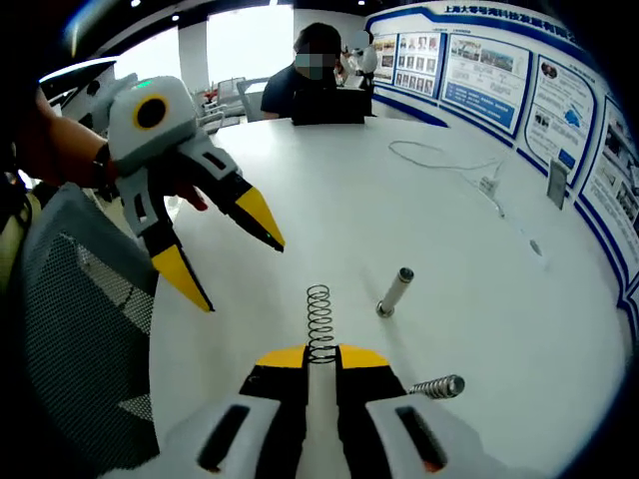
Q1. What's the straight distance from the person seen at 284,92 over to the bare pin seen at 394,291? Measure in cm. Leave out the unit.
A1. 96.3

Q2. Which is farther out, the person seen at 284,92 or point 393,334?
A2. person seen at 284,92

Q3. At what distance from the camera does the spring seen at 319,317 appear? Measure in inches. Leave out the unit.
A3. 6.8

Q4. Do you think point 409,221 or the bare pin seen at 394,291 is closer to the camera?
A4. bare pin seen at 394,291

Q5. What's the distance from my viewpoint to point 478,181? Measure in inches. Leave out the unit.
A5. 15.2

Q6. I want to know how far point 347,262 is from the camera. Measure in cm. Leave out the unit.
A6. 21.3

